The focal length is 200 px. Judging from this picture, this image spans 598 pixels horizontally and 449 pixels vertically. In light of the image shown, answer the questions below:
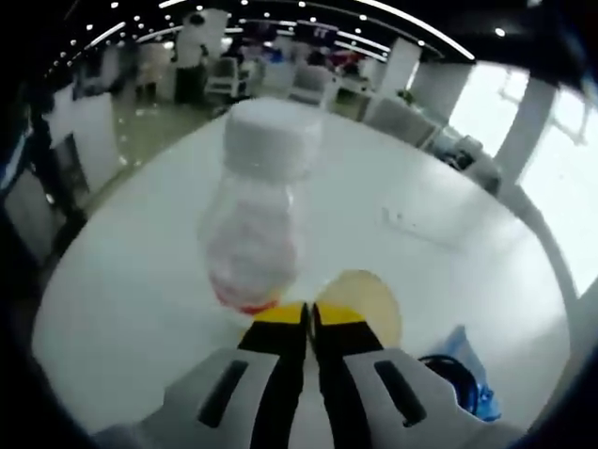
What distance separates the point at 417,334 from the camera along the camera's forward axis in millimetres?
188

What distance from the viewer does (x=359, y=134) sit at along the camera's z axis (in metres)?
0.627

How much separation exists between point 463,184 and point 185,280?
991mm

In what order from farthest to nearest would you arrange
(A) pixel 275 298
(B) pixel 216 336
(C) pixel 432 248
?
1. (C) pixel 432 248
2. (B) pixel 216 336
3. (A) pixel 275 298

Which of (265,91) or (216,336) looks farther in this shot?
(265,91)

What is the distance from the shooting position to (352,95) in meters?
3.444

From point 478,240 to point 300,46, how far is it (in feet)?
10.142

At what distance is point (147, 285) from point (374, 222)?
1.090ft

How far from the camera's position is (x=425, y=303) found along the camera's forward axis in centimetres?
22.2

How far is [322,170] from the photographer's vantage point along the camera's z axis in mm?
383

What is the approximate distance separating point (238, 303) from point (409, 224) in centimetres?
33.6

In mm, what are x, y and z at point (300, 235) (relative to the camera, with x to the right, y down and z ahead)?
(2, 15, 260)

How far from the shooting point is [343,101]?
11.625 feet

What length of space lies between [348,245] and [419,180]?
395 millimetres

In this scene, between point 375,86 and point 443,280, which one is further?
point 375,86

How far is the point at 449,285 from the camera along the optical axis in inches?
9.90

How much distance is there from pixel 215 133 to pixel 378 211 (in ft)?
1.293

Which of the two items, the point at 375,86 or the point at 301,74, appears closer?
the point at 301,74

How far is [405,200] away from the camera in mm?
390

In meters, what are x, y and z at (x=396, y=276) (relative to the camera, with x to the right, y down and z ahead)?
(0.134, 0.073, 0.247)

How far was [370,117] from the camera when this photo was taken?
1.038 m

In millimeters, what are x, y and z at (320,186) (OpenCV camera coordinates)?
(37, -66, 344)

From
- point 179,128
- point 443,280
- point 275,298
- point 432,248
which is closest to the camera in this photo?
point 275,298
